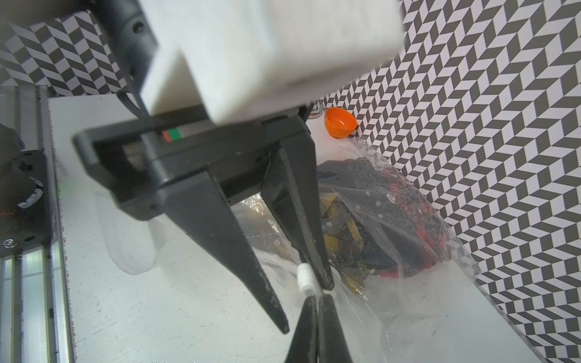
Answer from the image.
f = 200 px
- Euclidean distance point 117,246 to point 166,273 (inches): 4
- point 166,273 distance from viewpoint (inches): 13
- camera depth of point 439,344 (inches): 16
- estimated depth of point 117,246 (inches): 13
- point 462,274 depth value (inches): 20
